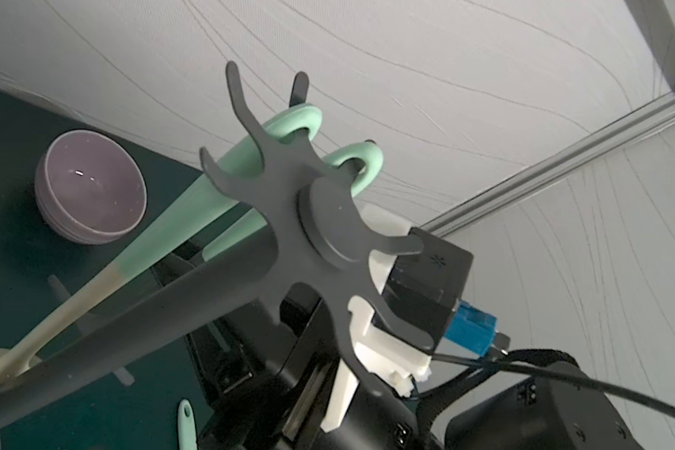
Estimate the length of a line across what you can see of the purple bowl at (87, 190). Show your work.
True size ≈ 11.5 cm
Edges: (43, 218), (132, 159)
Apparent size = √((132 - 43)² + (218 - 159)²) = 107 px
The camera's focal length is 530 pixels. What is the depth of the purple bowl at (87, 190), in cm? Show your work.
Depth = focal length · true size / apparent size = 530 · 11.5 / 107 = 57.0 cm
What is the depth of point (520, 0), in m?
0.613
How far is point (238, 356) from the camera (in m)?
0.240
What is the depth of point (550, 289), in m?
0.860
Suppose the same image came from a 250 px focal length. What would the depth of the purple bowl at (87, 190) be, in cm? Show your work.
Depth = focal length · true size / apparent size = 250 · 11.5 / 107 = 26.9 cm
